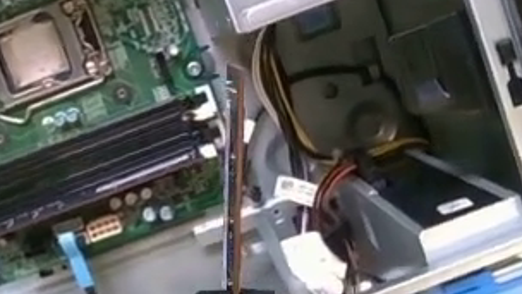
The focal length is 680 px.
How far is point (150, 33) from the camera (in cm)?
38.5
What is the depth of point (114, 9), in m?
0.383
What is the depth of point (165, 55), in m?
0.384
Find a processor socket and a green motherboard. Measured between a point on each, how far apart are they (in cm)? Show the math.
Processor socket: pixel (43, 57), depth ≈ 37.9 cm
Green motherboard: pixel (0, 11), depth ≈ 38.0 cm
Difference across the image ≈ 3.6 cm
Depth difference = 38.0 - 37.9 = 0.1 cm
Total distance = √(difference across the image² + depth difference²) = √(3.6² + 0.1²) = 3.6 cm
